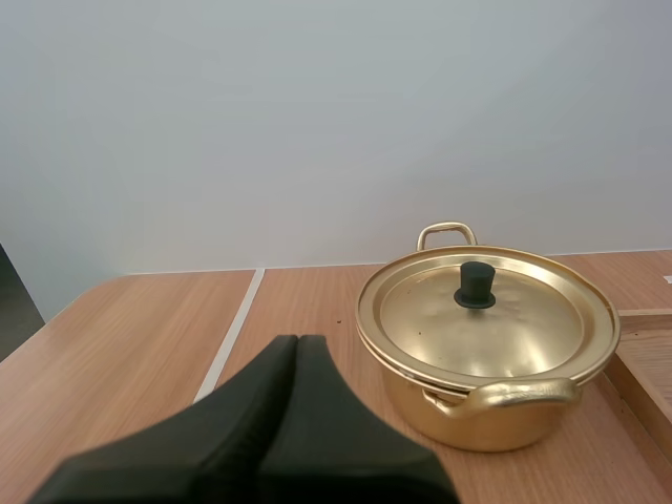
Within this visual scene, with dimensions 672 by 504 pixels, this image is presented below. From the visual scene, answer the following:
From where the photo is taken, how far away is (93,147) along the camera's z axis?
452 mm

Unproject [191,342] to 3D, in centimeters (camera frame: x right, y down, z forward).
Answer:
(-14.4, 8.7, 38.7)

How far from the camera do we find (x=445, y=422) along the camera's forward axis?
0.792 ft

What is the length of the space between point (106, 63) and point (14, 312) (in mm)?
417

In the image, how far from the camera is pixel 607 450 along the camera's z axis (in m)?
0.253

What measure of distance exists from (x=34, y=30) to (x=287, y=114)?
25.7 cm

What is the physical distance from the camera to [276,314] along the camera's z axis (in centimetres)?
41.9

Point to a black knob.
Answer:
(474, 285)

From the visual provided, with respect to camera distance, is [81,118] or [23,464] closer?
[23,464]

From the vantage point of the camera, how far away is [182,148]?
1.470ft

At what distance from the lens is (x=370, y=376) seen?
1.081 feet

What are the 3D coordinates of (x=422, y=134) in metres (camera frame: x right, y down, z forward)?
(0.083, -0.122, 0.430)

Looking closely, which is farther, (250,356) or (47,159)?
(47,159)

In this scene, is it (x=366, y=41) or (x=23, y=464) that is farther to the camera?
(x=366, y=41)

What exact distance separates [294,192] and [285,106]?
0.095 m

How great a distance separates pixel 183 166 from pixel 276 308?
0.632 ft

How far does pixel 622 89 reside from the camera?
0.400 meters

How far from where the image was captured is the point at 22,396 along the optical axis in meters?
0.340
